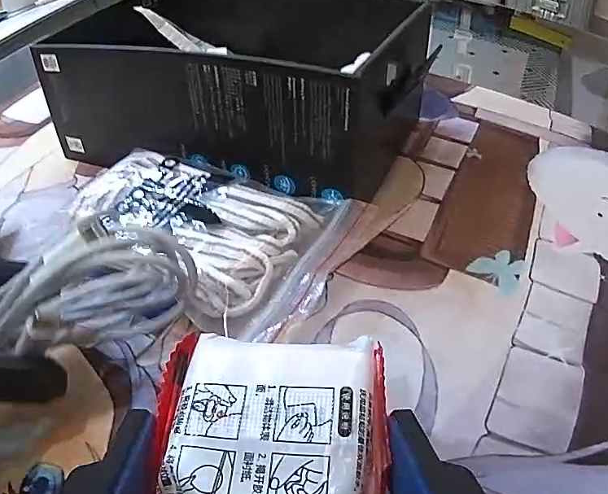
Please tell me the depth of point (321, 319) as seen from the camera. Somewhere near 184 mm.
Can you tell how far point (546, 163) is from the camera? The camera is 265 mm from point (546, 163).
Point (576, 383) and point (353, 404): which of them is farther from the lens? Point (576, 383), I'd say.
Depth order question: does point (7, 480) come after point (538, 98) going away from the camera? no
